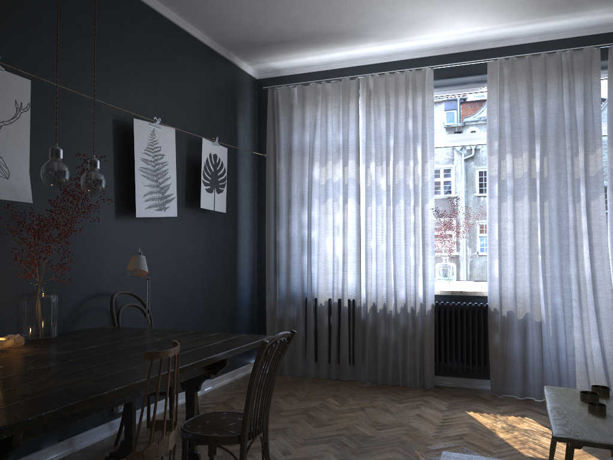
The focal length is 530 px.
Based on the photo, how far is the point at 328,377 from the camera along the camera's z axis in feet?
16.2

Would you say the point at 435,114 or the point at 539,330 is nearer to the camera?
the point at 539,330

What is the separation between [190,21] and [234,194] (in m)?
1.53

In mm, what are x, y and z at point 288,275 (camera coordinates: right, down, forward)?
(-174, 356, 5059)

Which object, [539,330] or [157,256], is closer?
[157,256]

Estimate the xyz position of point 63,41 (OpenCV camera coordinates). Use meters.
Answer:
(-1.42, -1.15, 3.10)

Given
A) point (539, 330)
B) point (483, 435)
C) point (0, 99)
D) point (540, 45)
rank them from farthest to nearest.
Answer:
point (540, 45)
point (539, 330)
point (483, 435)
point (0, 99)

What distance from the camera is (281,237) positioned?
5.14 meters

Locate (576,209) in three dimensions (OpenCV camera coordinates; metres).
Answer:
(2.10, -0.22, 4.12)

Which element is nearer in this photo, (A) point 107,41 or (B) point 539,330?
(A) point 107,41

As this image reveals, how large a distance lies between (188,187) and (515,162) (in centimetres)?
266

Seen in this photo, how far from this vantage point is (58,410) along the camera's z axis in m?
1.48

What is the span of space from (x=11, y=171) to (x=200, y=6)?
2.02 m

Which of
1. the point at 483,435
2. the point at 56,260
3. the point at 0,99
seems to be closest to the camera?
the point at 0,99

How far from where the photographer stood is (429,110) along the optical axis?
15.2 ft

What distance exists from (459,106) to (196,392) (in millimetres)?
3561

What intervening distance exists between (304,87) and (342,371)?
269 cm

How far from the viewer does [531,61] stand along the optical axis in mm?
4324

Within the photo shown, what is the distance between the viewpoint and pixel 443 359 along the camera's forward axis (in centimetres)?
454

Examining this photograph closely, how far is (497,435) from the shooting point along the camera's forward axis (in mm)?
3379

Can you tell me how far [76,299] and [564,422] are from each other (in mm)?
2643

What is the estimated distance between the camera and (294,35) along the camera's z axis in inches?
176

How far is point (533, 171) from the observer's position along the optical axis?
14.0ft
